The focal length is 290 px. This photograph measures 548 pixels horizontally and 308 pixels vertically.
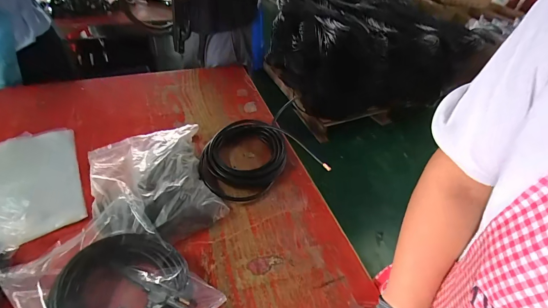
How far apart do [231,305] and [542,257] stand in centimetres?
46.8

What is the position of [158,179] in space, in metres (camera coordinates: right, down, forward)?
(-0.260, 0.057, 0.651)

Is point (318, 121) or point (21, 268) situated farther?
point (318, 121)

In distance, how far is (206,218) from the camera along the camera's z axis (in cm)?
63.3

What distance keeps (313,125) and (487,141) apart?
162.4cm

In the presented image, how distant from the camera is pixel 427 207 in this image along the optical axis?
0.370 metres

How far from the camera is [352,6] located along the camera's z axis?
1745 millimetres

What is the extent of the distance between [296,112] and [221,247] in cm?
147.3

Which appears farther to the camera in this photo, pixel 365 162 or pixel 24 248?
pixel 365 162

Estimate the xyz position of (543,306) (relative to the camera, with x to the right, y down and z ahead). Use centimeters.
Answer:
(18.3, 10.4, 20.5)

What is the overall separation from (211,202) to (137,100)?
0.523m

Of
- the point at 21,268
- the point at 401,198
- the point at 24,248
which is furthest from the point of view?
the point at 401,198

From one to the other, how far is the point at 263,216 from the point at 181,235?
0.597ft

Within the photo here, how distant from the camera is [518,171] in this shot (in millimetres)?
241

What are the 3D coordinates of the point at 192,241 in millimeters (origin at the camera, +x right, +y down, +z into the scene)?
(-171, 184, 615)

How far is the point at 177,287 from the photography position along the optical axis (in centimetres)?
49.1

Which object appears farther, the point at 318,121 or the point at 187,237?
the point at 318,121

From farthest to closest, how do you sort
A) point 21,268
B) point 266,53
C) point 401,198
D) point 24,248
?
point 266,53, point 401,198, point 24,248, point 21,268

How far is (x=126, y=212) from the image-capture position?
592 millimetres

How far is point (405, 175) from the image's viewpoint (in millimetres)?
1803

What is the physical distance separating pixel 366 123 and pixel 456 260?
1584 millimetres

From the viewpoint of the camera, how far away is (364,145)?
1.895 metres

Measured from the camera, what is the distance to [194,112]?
936mm
